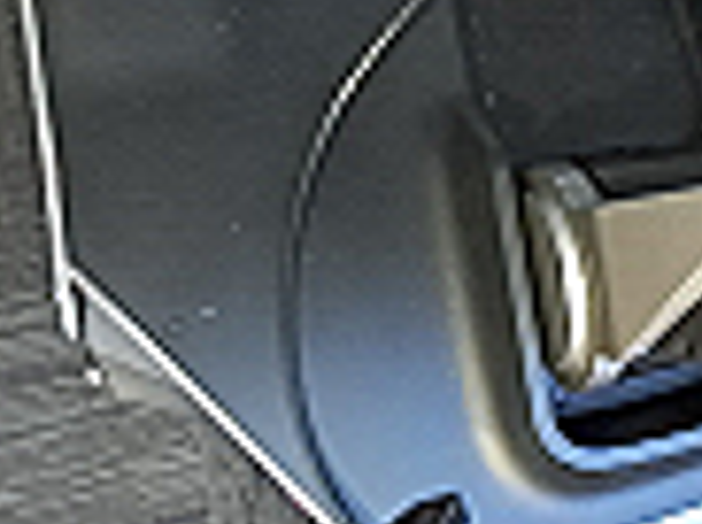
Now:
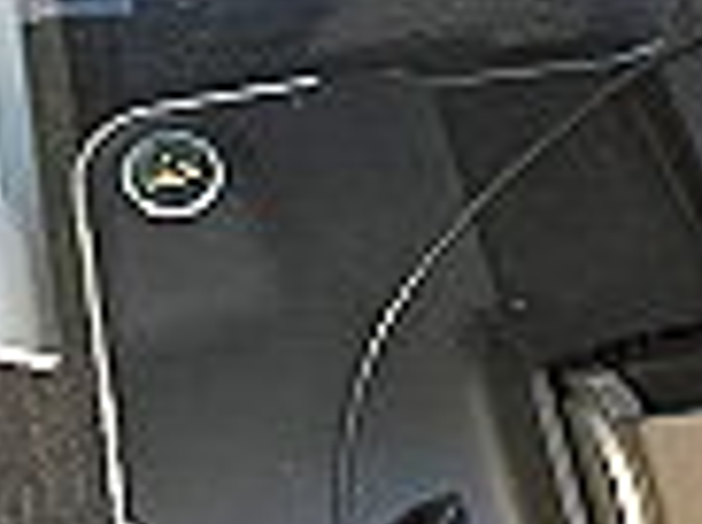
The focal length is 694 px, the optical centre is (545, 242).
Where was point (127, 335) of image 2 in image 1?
[66, 78]
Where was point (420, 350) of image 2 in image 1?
[379, 132]
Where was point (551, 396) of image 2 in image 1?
[512, 190]
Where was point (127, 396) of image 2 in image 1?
[66, 141]
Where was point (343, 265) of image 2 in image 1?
[304, 32]
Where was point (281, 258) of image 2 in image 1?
[237, 13]
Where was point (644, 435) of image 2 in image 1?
[597, 220]
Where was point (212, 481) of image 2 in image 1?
[156, 233]
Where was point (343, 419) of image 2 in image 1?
[295, 189]
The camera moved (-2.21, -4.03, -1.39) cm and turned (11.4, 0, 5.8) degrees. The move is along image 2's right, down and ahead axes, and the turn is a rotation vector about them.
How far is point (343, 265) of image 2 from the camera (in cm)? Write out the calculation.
Match in image 1: (304, 32)
Lens distortion: small
With the camera's turn undone = (304, 32) rotated by (-11.4, 0, -5.8) degrees = (300, 200)
Parallax in y = 200 − 265 = -65 px
Pixels from centre = 200 − 242 = -42 px
Depth = (focal length × move down − pixels from centre × move ahead) ÷ parallax = (694 × (-4.03) − (-42) × (-1.39)) ÷ (-65) = (-2796.82 − 58.38) ÷ (-65) = -2855.2 ÷ (-65) = 43.9 cm
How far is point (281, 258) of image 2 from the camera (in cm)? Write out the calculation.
Match in image 1: (237, 13)
Lens distortion: small
With the camera's turn undone = (237, 13) rotated by (-11.4, 0, -5.8) degrees = (235, 189)
Parallax in y = 189 − 258 = -69 px
Pixels from centre = 189 − 242 = -53 px
Depth = (focal length × move down − pixels from centre × move ahead) ÷ parallax = (694 × (-4.03) − (-53) × (-1.39)) ÷ (-69) = (-2796.82 − 73.67) ÷ (-69) = -2870.49 ÷ (-69) = 41.6 cm
